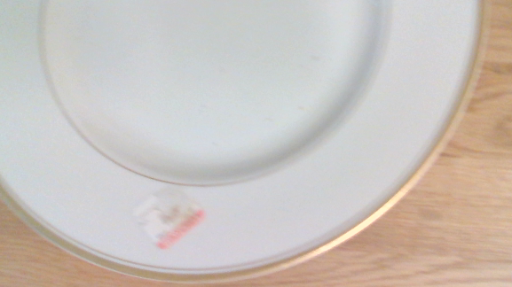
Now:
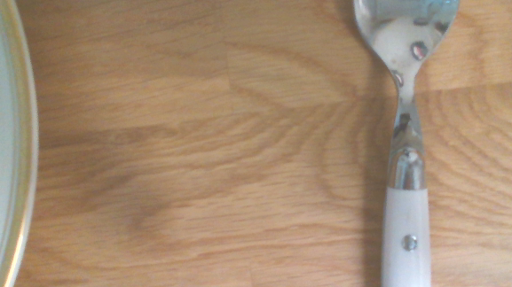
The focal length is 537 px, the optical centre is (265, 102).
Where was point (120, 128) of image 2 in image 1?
out of view
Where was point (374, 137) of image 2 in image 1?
out of view
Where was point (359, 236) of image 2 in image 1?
out of view
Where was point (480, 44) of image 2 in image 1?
out of view
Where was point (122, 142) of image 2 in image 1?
out of view
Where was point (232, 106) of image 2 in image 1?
out of view
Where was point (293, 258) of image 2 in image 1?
out of view
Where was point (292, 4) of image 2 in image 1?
out of view
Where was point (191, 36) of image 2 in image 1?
out of view
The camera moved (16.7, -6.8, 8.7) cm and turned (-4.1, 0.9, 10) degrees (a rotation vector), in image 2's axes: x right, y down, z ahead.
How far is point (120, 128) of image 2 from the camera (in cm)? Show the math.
In image 1: out of view, so can't triangulate
Depth by eye ≈ 18.4 cm
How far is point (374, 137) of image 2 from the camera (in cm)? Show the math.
In image 1: out of view, so can't triangulate
Depth by eye ≈ 18.5 cm
